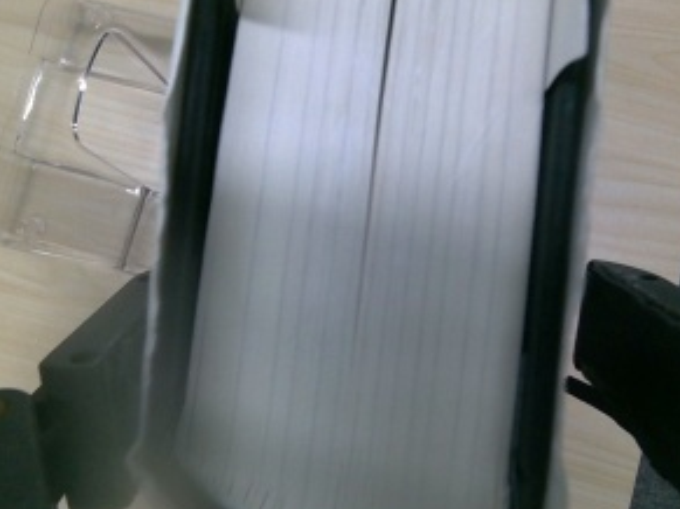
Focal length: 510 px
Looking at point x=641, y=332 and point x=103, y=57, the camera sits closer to point x=641, y=332.
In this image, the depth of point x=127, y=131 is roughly 11.1 inches.
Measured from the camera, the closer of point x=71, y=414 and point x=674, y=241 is point x=71, y=414.
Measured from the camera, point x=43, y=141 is 11.3 inches away.
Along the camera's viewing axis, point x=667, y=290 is 3.2 inches out.
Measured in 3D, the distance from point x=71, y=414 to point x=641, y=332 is 3.3 inches.
